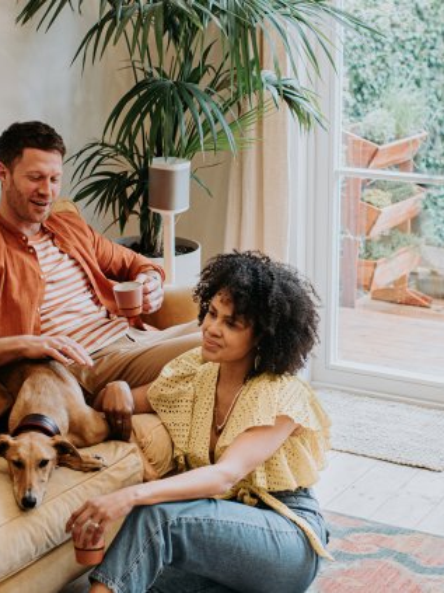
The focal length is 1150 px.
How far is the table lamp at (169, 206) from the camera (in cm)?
354.7
